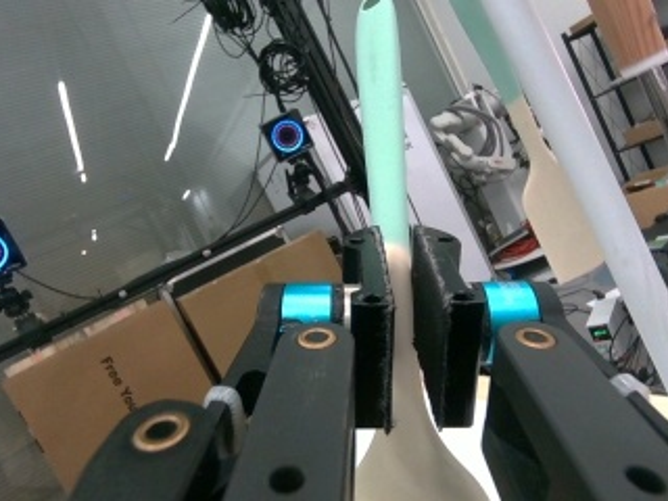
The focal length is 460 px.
distance camera to the brown carton @ (x=107, y=391): 1.79 m
sensor-to-point at (x=643, y=163) distance: 2.82 m
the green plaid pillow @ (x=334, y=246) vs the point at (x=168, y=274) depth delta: green plaid pillow not visible
